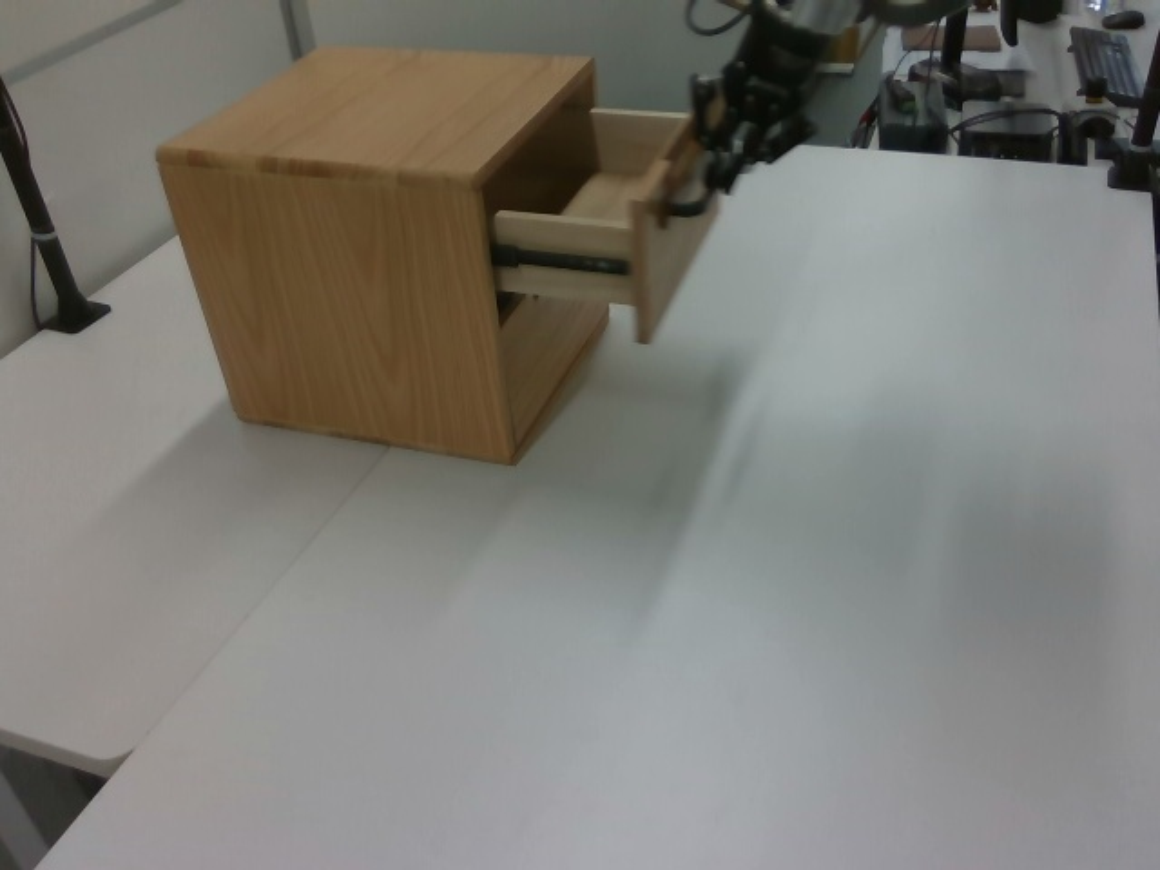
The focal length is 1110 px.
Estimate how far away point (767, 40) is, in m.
0.996
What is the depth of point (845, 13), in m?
0.977
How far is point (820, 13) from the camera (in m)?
0.966
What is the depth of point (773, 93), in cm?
104.5
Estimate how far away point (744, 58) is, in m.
1.018
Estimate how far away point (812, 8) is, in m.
0.963
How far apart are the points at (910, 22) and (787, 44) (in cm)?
14.7
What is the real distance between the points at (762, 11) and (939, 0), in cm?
21.2
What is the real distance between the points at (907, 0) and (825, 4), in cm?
12.8
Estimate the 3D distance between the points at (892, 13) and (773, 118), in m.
0.202
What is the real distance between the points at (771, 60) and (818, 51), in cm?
4.4
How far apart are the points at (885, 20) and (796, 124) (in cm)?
20.2
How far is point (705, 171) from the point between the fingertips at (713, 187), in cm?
2.4
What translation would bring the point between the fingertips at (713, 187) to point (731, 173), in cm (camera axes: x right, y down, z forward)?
1.6, -1.1, -1.5
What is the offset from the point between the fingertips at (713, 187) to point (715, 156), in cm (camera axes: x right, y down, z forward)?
-0.2, -2.4, -2.9
